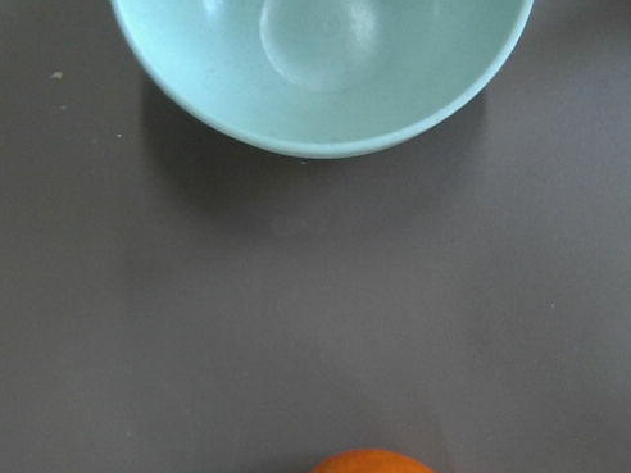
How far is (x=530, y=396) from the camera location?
22.0 cm

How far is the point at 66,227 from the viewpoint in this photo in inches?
9.39

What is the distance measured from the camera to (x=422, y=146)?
0.771ft

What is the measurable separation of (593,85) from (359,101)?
96 mm

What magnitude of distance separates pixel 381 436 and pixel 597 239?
0.113m

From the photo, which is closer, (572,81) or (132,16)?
(132,16)

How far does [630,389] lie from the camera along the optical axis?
21.8cm

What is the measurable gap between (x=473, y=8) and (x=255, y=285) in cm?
12.8

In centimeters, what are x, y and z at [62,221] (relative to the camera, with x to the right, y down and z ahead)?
(-9.9, -0.6, 23.9)

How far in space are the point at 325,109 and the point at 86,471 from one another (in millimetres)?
163

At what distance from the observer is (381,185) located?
234 millimetres

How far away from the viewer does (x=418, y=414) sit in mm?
221

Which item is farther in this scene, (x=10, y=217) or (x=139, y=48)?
(x=10, y=217)

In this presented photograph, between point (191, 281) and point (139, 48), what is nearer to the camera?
point (139, 48)

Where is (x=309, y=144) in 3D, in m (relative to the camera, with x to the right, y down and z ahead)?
(-0.002, -0.028, 0.180)

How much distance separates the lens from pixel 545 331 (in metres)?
0.223

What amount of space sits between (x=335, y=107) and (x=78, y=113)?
0.104 metres

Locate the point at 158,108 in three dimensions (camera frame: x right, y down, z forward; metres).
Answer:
(-0.063, -0.051, 0.243)

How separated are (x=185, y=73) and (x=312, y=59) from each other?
0.052 meters

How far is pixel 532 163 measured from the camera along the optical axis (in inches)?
9.12

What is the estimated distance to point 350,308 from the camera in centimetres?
22.8
